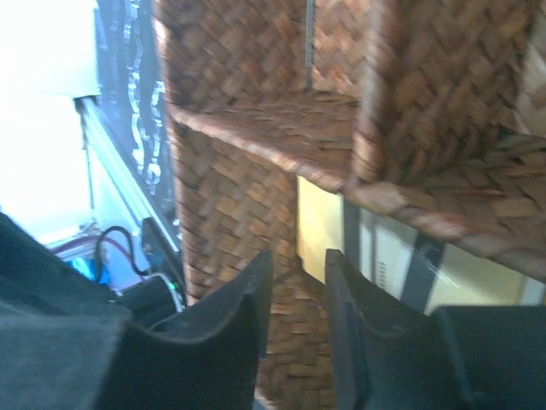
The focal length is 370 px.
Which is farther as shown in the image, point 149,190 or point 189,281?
point 149,190

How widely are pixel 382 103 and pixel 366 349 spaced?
0.158ft

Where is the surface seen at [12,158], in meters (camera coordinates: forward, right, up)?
(0.561, -0.373, 0.067)

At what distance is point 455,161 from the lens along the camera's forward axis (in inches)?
3.80

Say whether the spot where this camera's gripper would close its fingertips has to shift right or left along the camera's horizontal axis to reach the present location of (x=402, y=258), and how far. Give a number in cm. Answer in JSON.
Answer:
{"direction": "right", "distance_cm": 5.2}

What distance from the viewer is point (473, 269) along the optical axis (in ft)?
0.435

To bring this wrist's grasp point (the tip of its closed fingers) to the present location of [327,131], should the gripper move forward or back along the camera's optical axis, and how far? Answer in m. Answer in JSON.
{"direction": "back", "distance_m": 0.032}

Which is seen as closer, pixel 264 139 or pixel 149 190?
pixel 264 139

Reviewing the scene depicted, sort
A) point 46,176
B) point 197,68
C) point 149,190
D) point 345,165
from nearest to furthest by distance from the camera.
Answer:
point 345,165 → point 197,68 → point 149,190 → point 46,176

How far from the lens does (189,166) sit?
0.168m

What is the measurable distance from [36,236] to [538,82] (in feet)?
2.583

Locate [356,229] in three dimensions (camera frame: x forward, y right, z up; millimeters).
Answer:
(172, 39, -11)

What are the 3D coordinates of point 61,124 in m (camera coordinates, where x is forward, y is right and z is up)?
(0.563, -0.306, 0.117)

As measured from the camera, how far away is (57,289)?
0.587 feet

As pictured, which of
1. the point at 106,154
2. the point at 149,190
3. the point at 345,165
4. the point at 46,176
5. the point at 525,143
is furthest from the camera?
the point at 46,176

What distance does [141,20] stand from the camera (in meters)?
0.321

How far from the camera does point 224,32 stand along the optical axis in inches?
5.97

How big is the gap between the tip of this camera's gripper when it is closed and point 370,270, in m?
0.049

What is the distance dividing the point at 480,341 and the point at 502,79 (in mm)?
98

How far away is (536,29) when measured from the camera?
0.105m

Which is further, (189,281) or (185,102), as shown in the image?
(189,281)

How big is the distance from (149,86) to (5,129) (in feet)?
0.993

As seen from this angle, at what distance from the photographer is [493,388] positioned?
30mm

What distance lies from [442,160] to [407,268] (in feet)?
0.250

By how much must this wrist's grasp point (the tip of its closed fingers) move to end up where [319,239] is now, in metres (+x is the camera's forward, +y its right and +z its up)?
(0.047, 0.020, 0.001)

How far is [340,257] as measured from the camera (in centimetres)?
12.8
